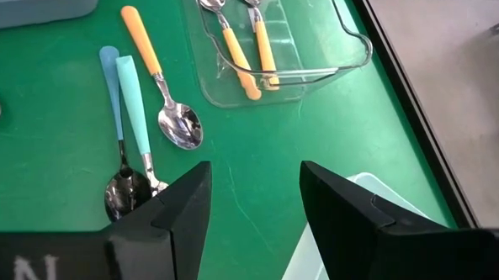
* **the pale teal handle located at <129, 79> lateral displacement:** Left by 12.4cm
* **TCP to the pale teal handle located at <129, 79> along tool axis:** 19.2cm
